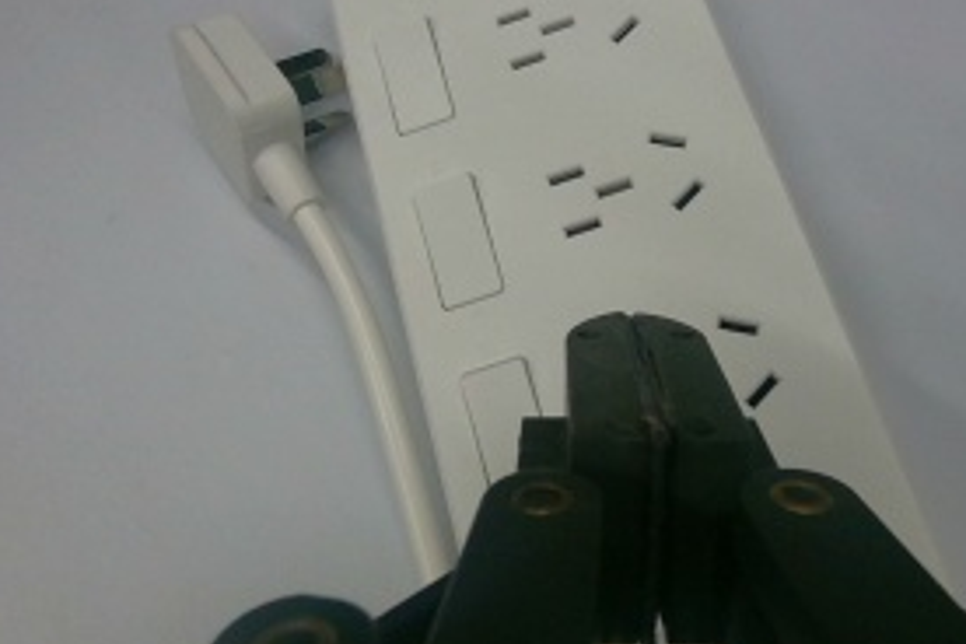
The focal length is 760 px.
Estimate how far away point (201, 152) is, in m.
0.210
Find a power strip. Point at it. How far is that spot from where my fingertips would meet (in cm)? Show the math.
Where the fingertips would meet: at (621, 390), depth ≈ 11.2 cm
Power strip: at (582, 187), depth ≈ 16.3 cm
Forward = object depth − fingertip depth = 16.3 − 11.2 = 5.1 cm
Right of the fingertips ≈ -0.4 cm
Down from the fingertips ≈ -4.0 cm
Total distance = √(forward² + right² + down²) = √(5.1² + (-0.4)² + (-4.0)²) = 6.5 cm
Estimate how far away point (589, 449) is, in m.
0.079
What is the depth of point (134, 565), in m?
0.181
